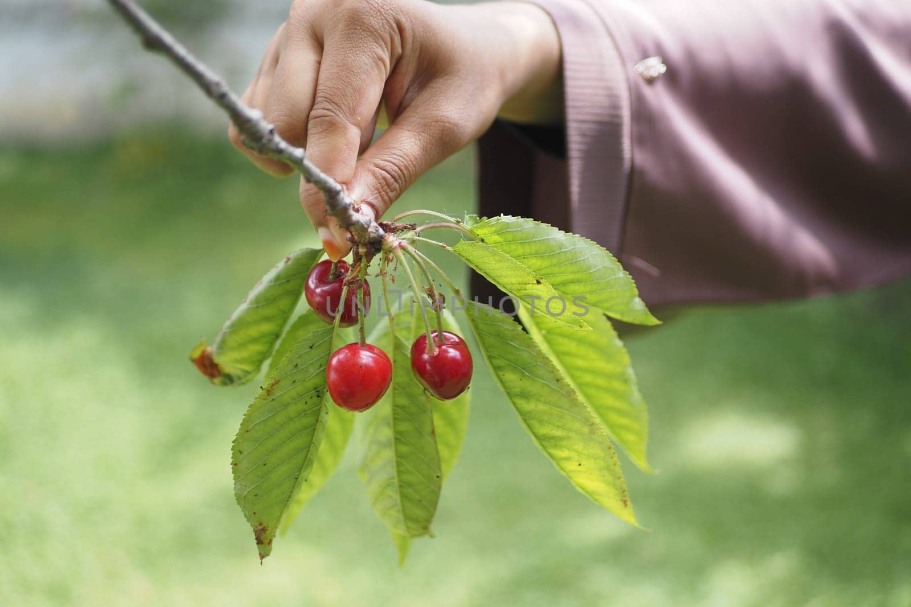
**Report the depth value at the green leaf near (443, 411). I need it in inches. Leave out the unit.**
16.5

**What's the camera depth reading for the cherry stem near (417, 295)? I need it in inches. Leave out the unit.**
14.3

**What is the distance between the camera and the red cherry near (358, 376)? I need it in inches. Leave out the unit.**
14.1

